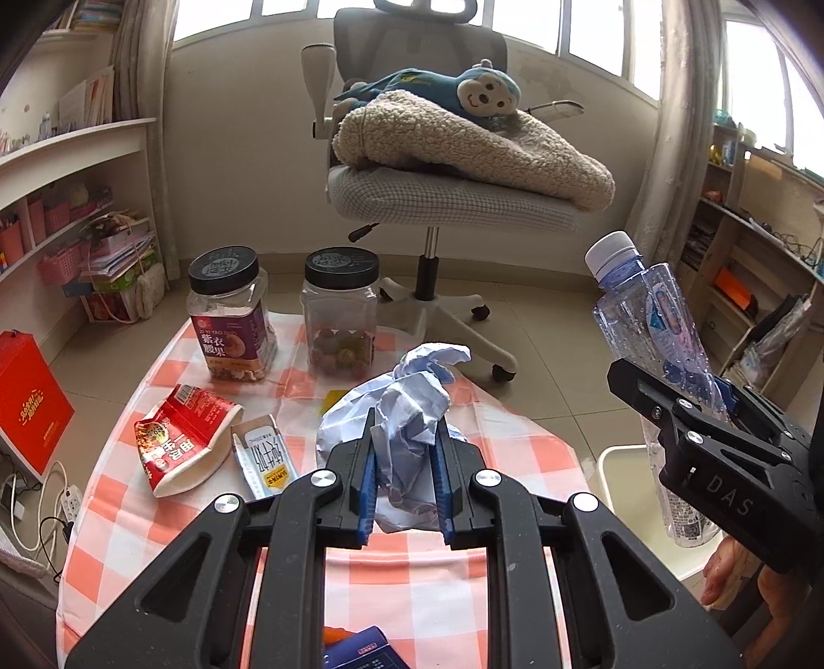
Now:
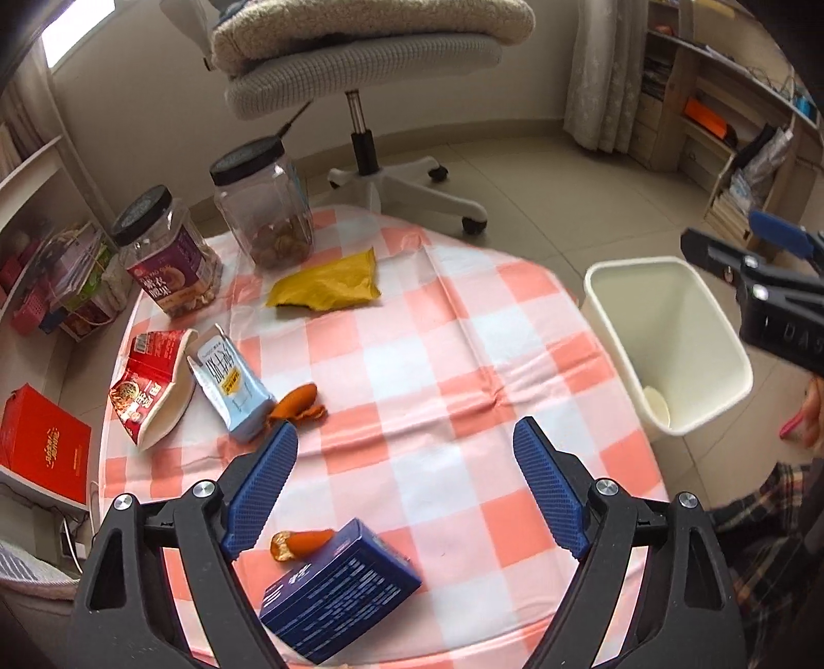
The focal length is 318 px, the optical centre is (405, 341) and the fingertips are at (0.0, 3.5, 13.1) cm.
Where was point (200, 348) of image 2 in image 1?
[249, 431]
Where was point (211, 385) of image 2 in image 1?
[253, 471]
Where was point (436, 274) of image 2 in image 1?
[480, 432]
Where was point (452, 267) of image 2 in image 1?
[494, 429]
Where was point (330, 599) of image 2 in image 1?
out of view
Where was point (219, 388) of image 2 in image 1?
[260, 476]
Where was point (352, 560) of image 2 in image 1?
[375, 660]
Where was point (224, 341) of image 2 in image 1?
[276, 436]
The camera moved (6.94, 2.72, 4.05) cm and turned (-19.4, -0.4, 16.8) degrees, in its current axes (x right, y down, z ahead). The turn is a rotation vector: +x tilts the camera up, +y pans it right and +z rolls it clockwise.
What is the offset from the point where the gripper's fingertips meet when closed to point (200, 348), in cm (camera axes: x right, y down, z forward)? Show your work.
Same point in image 1: (249, 431)
Lens distortion: too large to triangulate
Depth ≈ 28.1 cm
Right of the camera ≈ -21.3 cm
Down from the camera ≈ 0.8 cm
Offset = (right, down, depth) - fingertips = (-21.3, 0.8, 28.1) - (0.0, 3.5, 13.1) = (-21.3, -2.7, 15.0) cm
Between the fingers? no
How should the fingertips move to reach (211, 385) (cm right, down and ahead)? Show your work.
Same point in image 1: (253, 471)
Lens distortion: too large to triangulate
Depth ≈ 26.8 cm
Right of the camera ≈ -19.0 cm
Down from the camera ≈ 4.4 cm
Offset = (right, down, depth) - fingertips = (-19.0, 4.4, 26.8) - (0.0, 3.5, 13.1) = (-19.0, 0.9, 13.7) cm
Between the fingers? no
